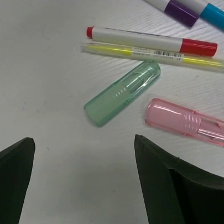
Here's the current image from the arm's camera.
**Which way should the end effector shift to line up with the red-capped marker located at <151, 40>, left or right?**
Right

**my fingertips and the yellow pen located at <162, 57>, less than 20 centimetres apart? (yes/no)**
Yes

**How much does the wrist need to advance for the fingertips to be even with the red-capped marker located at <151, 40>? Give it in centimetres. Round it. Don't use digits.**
Eleven centimetres

